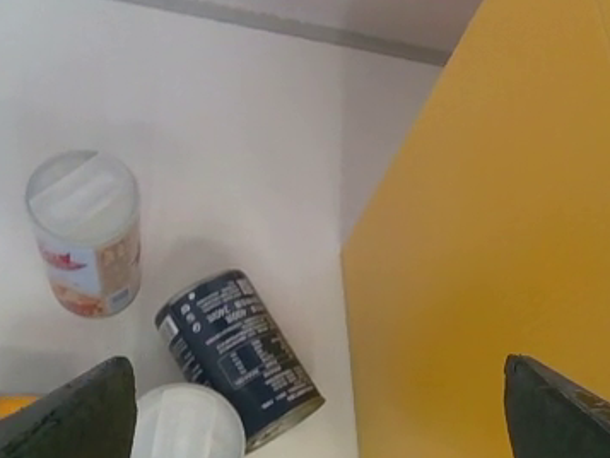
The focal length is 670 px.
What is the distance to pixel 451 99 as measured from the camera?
0.36 m

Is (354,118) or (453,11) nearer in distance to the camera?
(354,118)

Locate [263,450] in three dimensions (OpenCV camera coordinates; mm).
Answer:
(-29, 159, 468)

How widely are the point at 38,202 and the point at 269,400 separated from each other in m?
0.18

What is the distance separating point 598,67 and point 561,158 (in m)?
0.04

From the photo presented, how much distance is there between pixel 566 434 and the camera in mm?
107

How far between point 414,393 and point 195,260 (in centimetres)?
22.1

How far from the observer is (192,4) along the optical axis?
675mm

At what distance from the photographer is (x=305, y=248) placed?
1.822 feet

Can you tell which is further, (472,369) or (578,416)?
(472,369)

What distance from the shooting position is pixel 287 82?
0.64m

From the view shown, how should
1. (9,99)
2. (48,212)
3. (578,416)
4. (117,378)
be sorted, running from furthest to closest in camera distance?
(9,99) > (48,212) > (117,378) > (578,416)

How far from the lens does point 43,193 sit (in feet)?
1.30

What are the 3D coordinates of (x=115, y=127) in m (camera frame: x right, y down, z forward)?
(-0.159, -0.085, 0.575)

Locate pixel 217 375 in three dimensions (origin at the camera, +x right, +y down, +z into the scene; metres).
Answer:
(-0.056, 0.094, 0.422)

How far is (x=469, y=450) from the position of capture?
31.4 cm

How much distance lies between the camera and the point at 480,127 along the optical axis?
1.058 feet

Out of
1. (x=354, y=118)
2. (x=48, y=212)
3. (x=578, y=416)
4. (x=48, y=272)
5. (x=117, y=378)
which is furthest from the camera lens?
(x=354, y=118)

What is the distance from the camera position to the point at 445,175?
1.186 feet

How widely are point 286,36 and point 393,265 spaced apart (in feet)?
1.06

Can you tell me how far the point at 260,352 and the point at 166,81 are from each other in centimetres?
29.6

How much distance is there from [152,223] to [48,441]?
447 mm

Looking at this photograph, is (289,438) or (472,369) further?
(289,438)
